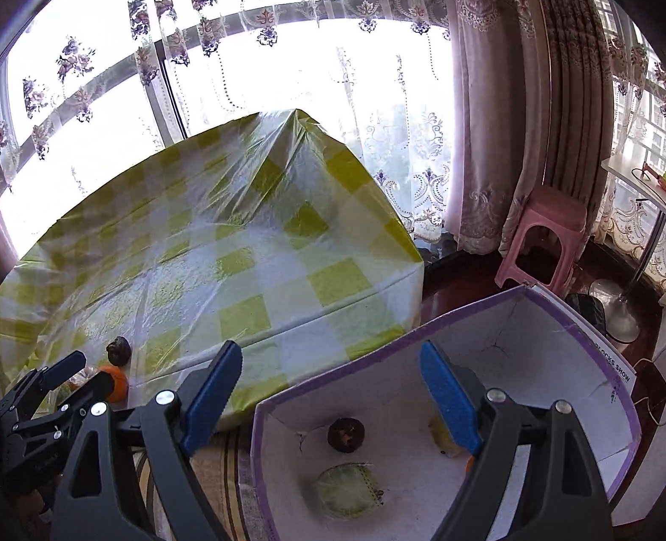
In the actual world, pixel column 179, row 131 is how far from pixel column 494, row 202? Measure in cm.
112.5cm
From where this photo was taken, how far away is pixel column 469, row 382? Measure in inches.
3.0in
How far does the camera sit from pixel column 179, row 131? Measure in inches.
22.7in
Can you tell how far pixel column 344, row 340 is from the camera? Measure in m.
0.230m
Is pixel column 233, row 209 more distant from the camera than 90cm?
Nope
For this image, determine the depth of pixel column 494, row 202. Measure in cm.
87.3cm
